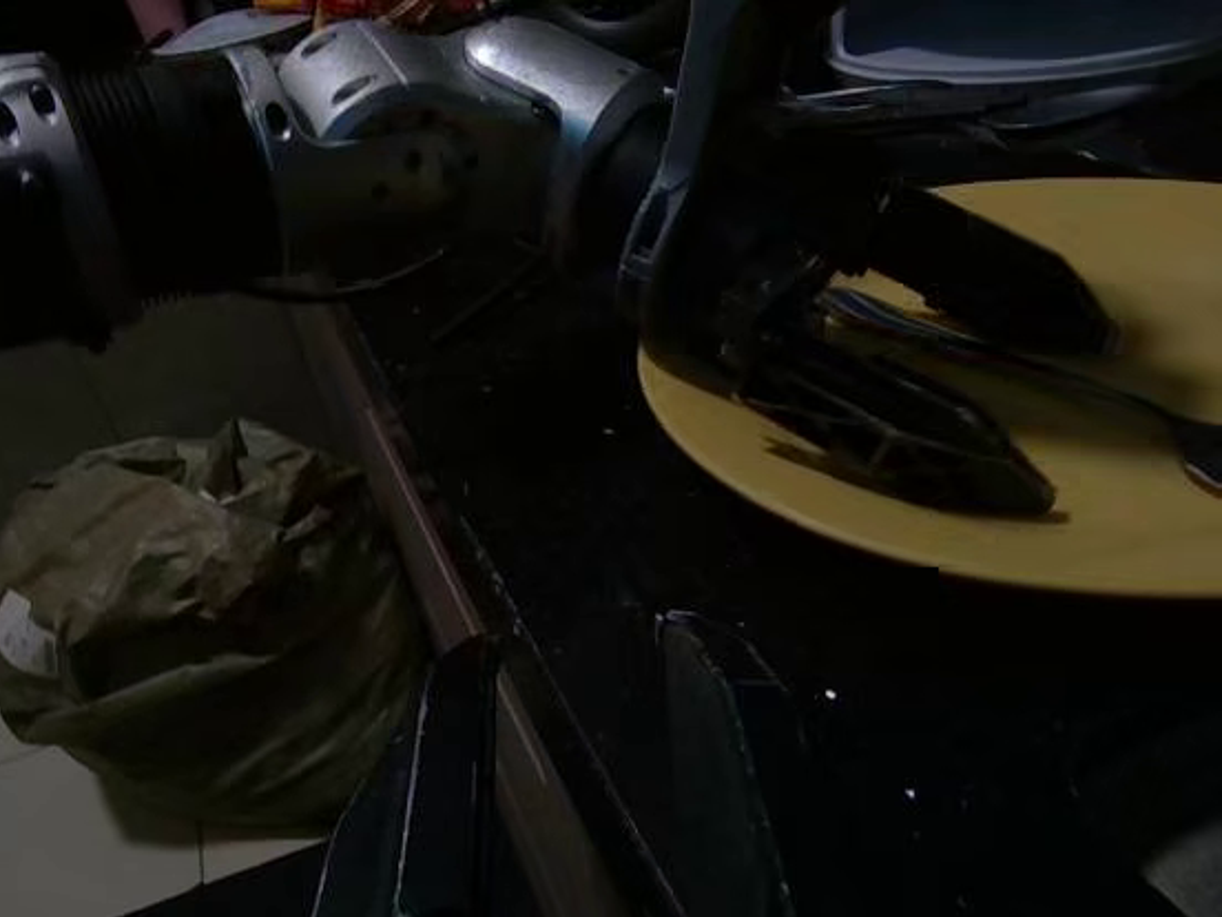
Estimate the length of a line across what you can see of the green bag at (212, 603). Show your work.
Actual span ≈ 46.4 cm
Endpoints: (129, 791), (286, 439)
Span in the image = sqrt((286 - 129)^2 + (791 - 439)^2) = 385 px
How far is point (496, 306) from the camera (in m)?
0.359
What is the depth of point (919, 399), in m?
0.203
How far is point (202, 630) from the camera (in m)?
0.964
